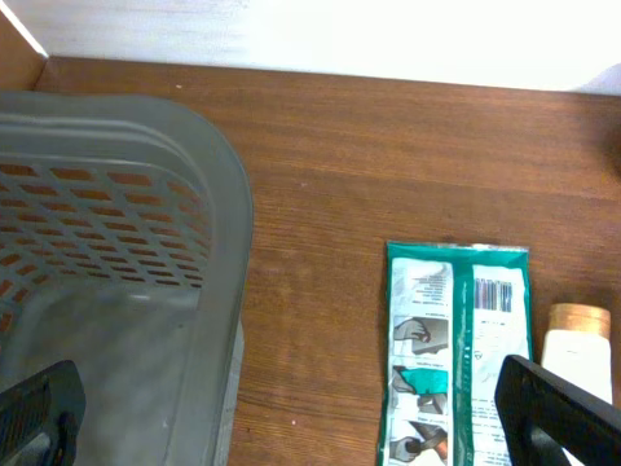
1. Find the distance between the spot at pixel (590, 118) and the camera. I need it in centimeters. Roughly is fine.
53
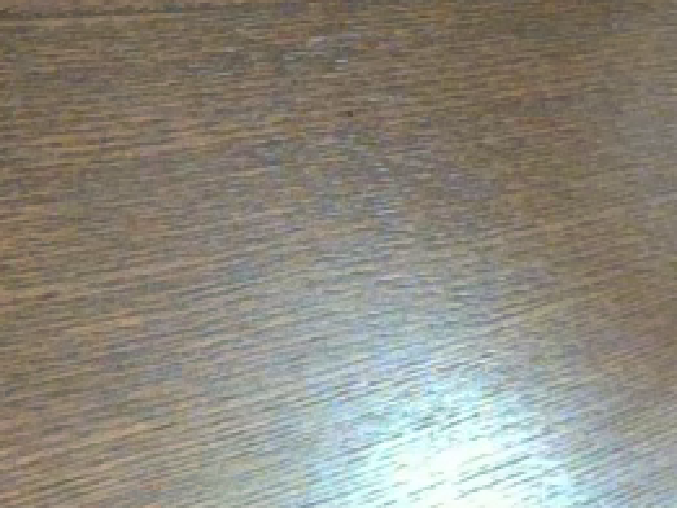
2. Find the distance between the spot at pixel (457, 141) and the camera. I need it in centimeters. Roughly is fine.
18
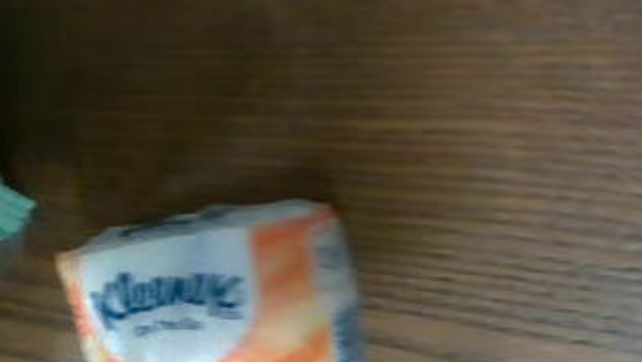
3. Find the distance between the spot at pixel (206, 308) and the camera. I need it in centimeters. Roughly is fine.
11
